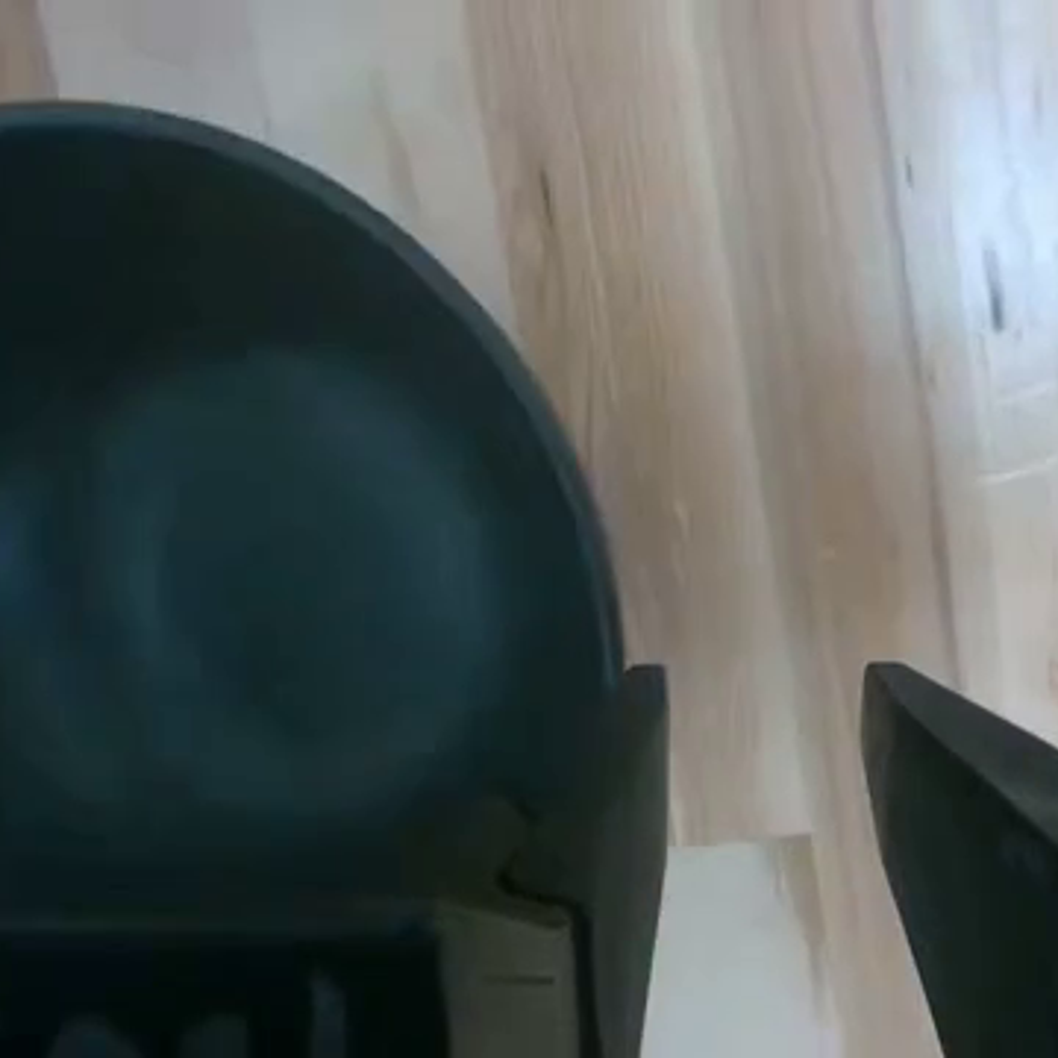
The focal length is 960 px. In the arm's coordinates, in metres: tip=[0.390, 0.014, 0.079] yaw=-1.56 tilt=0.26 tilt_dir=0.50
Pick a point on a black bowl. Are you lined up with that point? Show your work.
Black bowl: pixel (177, 612)
Going straight down, the gripper lands at: (777, 567)
Gap right in the picture ≈ -0.123 m
Gap up in the picture ≈ -0.011 m
Picture right, in the arm's axes = (cos(yaw), sin(yaw)) = (cos(-1.56), sin(-1.56)) = (0.011, -1.000)
Picture up, in the arm's axes = (-sin(yaw), cos(yaw)) = (1.000, 0.011)
Move = gap right · picture right + gap up · picture up = -0.123 · (0.011, -1.000) + (-0.011) · (1.000, 0.011) = (-0.012, 0.123) m
Target = tip + move = (0.390, 0.014) + (-0.012, 0.123) = (0.378, 0.137) m
Length of the move = √((-0.012)² + 0.123²) = 0.124 m
Lined up (within 0.02 m)? 0.124 ≥ 0.02, so no
